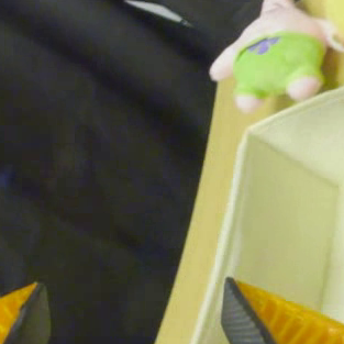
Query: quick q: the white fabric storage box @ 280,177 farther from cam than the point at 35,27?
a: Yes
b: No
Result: b
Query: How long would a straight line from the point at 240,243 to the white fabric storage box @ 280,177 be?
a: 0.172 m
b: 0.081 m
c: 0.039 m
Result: b
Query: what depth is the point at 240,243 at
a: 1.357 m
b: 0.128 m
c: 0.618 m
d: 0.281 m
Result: d
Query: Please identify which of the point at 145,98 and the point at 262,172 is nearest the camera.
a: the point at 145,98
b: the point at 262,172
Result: b
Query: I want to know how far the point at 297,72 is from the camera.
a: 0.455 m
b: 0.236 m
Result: a
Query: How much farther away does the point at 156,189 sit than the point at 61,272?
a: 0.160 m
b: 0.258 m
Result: a
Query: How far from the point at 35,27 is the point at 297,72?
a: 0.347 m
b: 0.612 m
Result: b
